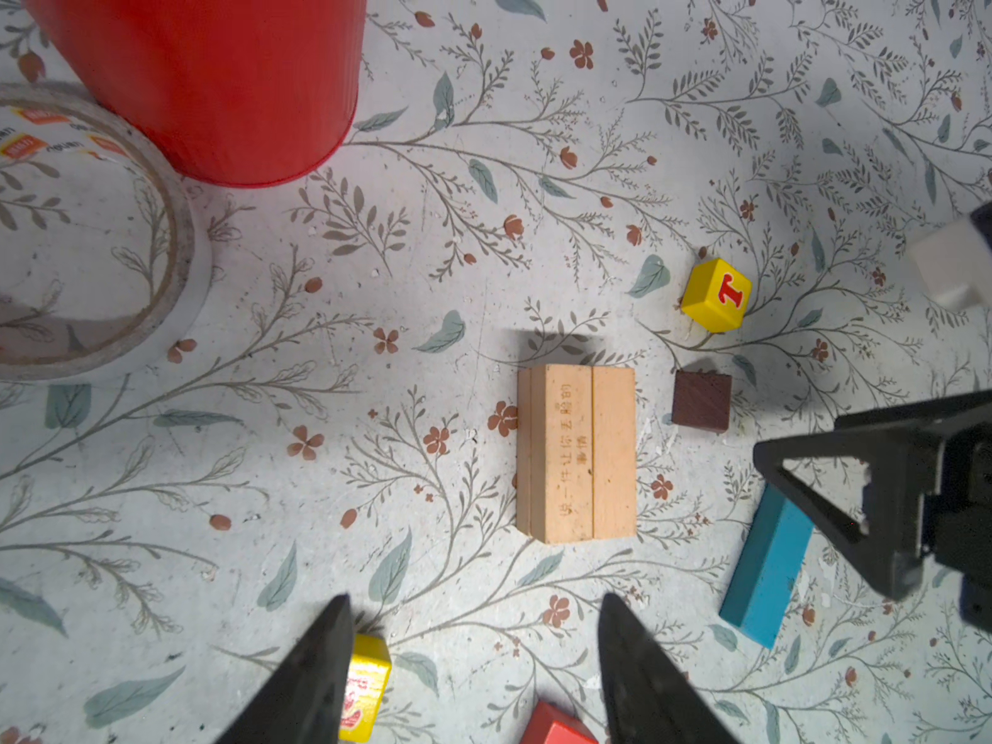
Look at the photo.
find the forward offset of the tape roll from the fingertips along the gripper's pointing direction
(Unit: mm)
103 mm.
Horizontal and vertical move so the jaws point at the tape roll? (Unit: mm)
160 mm to the left; 64 mm up.
